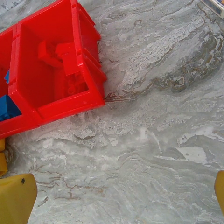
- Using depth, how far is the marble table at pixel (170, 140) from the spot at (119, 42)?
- about 7.5 inches
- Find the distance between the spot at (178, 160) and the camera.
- about 8.7 inches
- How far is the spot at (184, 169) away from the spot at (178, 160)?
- about 0.5 inches
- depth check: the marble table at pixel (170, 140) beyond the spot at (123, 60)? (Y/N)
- N
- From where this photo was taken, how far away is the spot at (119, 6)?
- about 13.5 inches
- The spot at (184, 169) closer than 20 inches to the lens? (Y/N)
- Y
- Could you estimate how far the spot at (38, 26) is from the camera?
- about 12.6 inches
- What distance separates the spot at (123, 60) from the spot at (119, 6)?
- about 4.8 inches
